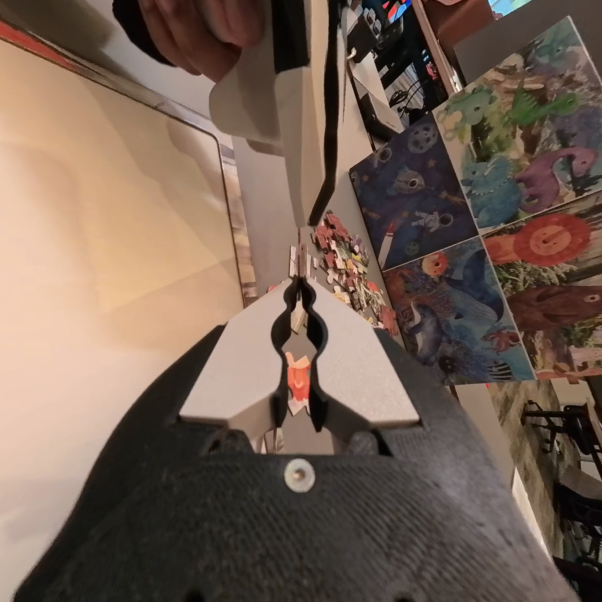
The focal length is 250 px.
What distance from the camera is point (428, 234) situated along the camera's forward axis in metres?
0.295

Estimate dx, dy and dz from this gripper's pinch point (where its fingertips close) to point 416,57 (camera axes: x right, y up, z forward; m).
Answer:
(0.810, 1.693, 1.618)

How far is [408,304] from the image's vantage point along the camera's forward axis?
12.33 inches

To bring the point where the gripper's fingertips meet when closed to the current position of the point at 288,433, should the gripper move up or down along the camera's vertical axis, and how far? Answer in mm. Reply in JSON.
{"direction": "down", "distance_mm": 105}

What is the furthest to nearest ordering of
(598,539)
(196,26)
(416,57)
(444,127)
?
(598,539)
(416,57)
(444,127)
(196,26)

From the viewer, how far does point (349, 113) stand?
0.415m

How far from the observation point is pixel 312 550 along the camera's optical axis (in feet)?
0.134

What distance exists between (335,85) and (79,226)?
15.0 centimetres

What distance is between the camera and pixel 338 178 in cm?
32.5

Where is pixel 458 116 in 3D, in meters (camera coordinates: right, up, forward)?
(0.167, 0.196, 0.268)

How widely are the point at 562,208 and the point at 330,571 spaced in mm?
322

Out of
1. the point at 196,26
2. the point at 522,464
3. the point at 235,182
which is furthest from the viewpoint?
the point at 522,464

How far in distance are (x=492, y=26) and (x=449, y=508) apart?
0.448 metres

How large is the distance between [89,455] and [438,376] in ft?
1.030

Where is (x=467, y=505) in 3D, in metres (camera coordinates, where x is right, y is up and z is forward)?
(0.032, -0.039, 0.048)

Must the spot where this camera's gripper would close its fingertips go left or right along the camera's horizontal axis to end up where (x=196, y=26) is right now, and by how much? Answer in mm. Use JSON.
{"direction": "left", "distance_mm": 52}

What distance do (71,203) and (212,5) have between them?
0.111 meters

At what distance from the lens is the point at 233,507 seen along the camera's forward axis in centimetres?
4.5

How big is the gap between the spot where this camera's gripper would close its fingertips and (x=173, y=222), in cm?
9.0

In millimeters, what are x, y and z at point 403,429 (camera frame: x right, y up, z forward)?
(25, -32, 62)

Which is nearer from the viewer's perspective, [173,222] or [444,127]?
[173,222]

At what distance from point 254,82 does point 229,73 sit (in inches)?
0.55

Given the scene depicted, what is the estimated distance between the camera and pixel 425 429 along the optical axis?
0.062 metres

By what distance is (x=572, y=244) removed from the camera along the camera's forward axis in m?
0.224

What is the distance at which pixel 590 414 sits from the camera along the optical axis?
289.1cm

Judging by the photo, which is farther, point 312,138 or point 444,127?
point 444,127
